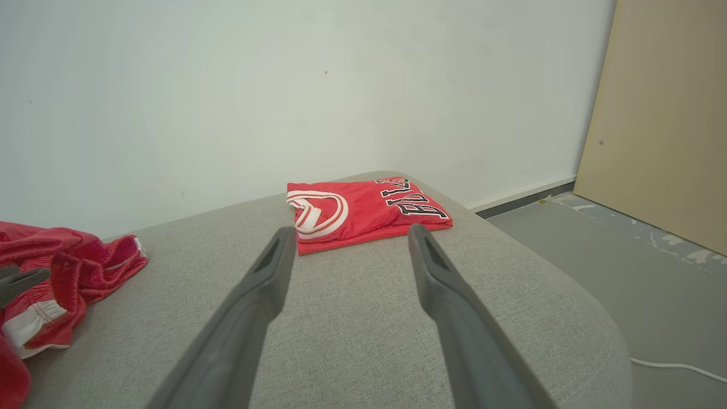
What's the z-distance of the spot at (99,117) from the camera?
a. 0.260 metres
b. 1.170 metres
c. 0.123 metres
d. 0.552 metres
d

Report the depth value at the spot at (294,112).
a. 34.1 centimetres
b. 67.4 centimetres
b

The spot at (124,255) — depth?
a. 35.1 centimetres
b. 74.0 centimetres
a

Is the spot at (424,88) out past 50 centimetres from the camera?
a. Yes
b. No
a

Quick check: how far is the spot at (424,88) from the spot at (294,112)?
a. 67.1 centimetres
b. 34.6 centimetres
b

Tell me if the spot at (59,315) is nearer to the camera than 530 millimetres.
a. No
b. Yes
b

